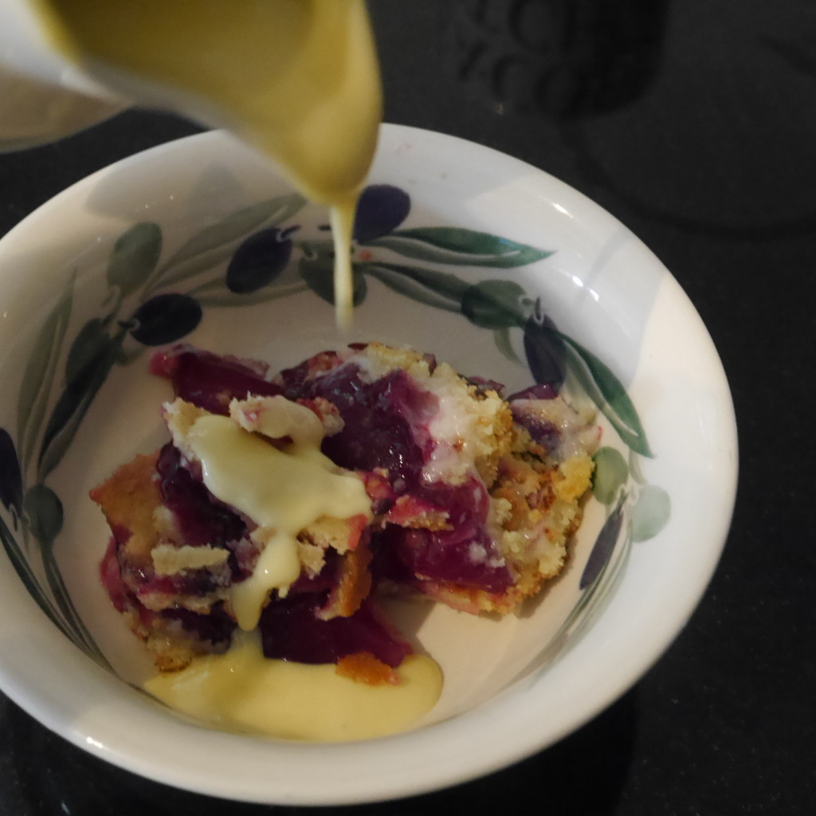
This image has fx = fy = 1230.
**How far away from the viewer does the fruit crumble dessert sit, in centimetres?**
~24.5 centimetres

**What is the true length of the fruit crumble dessert, not its size in pixels, in centimetres?**
~10.0 centimetres

